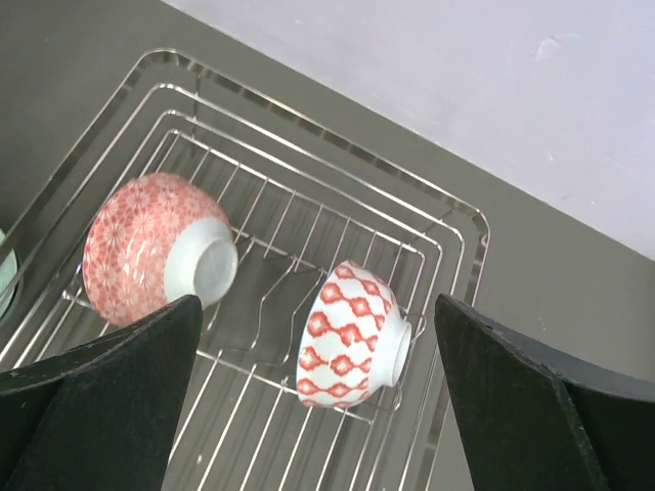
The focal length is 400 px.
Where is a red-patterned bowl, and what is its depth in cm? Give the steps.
Position in the image: (160, 244)
Edge pixels: (83, 262), (229, 228)
Size in pixels = sqrt((229 - 83)^2 + (262 - 228)^2) = 150 px
Physical size ≈ 9.3 cm
Distance from the camera = focal length * physical size / size in pixels = 400 * 9.3 / 150 = 24.8 cm
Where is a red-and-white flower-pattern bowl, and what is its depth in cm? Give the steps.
Position in the image: (355, 340)
Edge pixels: (339, 406), (372, 274)
Size in pixels = sqrt((372 - 339)^2 + (406 - 274)^2) = 136 px
Physical size ≈ 9.7 cm
Distance from the camera = focal length * physical size / size in pixels = 400 * 9.7 / 136 = 28.5 cm
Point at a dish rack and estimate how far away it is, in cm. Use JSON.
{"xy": [310, 202], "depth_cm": 41.6}
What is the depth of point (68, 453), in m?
0.074
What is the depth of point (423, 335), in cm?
41.7
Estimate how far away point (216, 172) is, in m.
0.396
